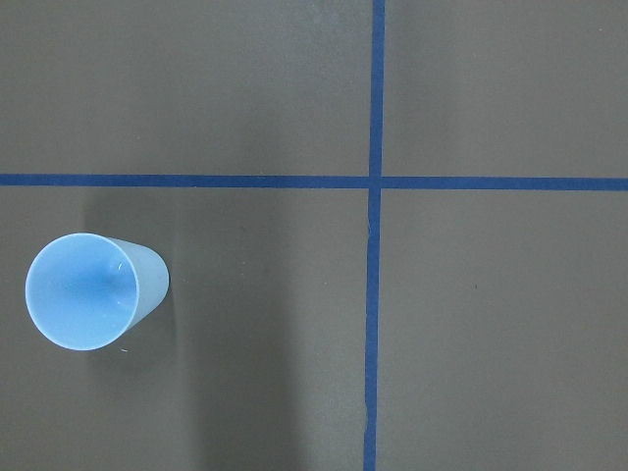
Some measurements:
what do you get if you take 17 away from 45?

45 minus 17 is 28.

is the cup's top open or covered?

open

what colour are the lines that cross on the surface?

the crossing lines are dark blue.

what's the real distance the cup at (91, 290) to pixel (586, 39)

Somewhere around 44.2 centimeters.

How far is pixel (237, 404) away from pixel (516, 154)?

I get 30.7 centimeters.

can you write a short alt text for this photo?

a plain cup on a grey surface divided by two crossing lines.

